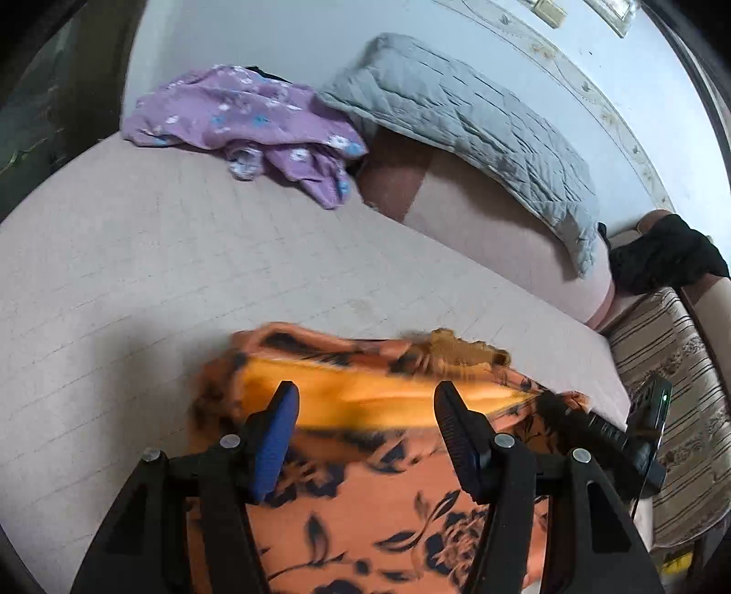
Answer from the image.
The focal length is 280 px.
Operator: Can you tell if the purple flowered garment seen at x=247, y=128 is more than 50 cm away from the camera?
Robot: No
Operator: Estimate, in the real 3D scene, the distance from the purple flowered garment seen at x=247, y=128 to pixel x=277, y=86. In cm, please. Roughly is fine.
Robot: Around 12 cm.
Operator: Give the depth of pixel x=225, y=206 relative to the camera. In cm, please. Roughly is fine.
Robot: Looks like 30 cm.
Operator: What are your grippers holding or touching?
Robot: Orange fabric with dark flowers
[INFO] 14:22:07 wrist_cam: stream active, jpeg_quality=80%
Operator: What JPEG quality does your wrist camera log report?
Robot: The log reports a JPEG quality of 80%.
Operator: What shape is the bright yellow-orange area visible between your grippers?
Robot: It is a long, narrow strip that tapers towards the right.
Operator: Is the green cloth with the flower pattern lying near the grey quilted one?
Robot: The flowered cloth near the grey quilted one is purple, not green.
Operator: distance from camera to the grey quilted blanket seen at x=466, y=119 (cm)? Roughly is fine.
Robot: The grey quilted blanket seen at x=466, y=119 sits about 32 cm away.
